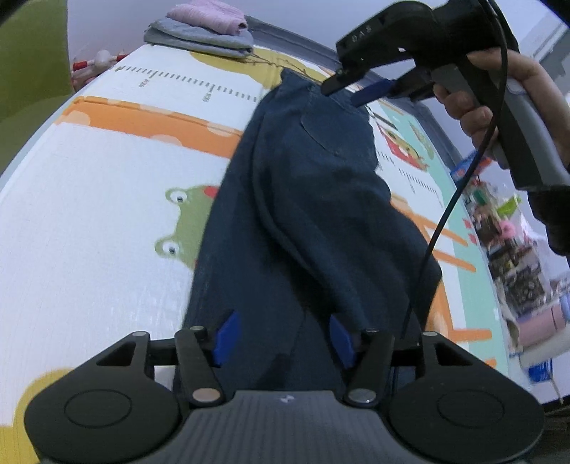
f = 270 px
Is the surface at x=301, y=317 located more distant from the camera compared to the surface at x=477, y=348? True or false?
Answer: false
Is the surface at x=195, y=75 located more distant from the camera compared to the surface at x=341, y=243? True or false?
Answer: true
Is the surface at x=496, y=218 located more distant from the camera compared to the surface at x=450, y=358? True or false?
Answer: true
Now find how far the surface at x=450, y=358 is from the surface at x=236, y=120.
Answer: approximately 14.9in
